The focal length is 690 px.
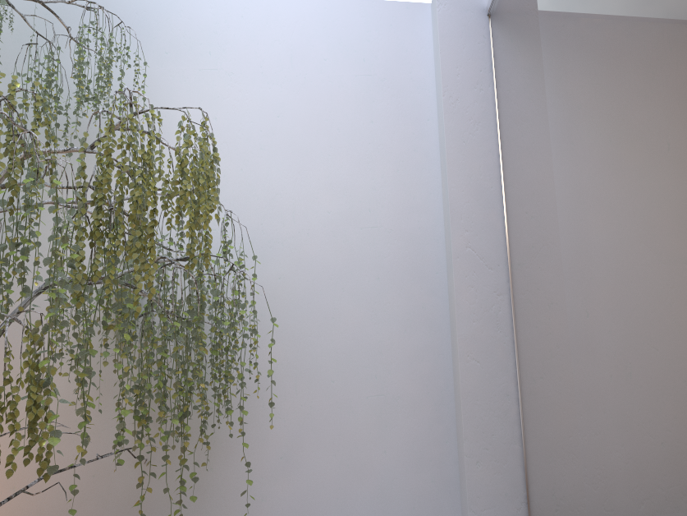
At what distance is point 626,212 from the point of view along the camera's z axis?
6.54ft

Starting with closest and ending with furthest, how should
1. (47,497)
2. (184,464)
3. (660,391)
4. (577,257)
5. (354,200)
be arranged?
(660,391) → (577,257) → (184,464) → (47,497) → (354,200)

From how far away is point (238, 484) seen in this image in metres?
3.35

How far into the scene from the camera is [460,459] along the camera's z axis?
3320mm

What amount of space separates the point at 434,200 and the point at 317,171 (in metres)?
0.63

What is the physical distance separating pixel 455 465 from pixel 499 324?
0.74 meters

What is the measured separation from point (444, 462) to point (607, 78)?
2.04 meters

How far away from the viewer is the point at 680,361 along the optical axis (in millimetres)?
1645

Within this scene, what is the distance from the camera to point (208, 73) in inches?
155

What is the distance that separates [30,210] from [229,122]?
5.56 ft

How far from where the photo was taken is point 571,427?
2502 mm

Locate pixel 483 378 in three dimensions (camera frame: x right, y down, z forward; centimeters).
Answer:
(68, 59, 329)

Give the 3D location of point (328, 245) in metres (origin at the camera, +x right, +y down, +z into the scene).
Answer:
(-0.07, -0.06, 3.68)

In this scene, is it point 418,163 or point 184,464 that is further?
point 418,163

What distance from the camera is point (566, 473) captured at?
101 inches

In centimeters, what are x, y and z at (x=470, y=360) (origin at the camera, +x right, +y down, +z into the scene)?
(62, 50, 332)

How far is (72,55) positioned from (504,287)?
2468 mm

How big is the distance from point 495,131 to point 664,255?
2.04 m

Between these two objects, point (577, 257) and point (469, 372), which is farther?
point (469, 372)

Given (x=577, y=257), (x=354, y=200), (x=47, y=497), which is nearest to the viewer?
(x=577, y=257)

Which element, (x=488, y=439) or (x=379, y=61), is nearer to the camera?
(x=488, y=439)

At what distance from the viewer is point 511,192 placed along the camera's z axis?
11.1 feet

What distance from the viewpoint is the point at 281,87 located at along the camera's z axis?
3.92m
